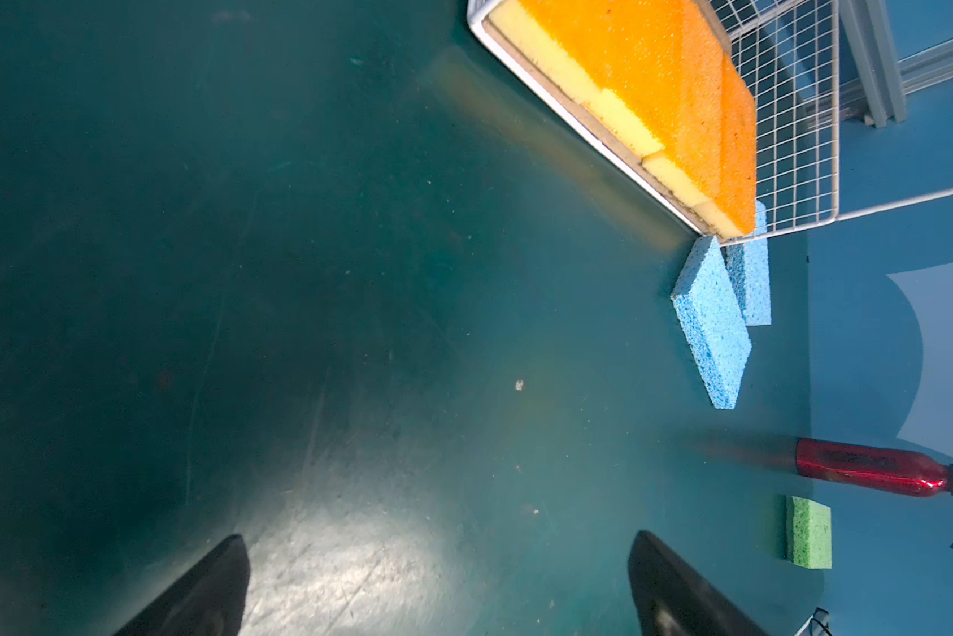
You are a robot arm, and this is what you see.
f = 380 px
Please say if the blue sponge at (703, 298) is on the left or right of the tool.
Right.
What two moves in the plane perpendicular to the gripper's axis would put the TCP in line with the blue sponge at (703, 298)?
Right: 20.7 centimetres, down: 2.2 centimetres.
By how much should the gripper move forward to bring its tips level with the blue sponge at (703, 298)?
20.7 centimetres.
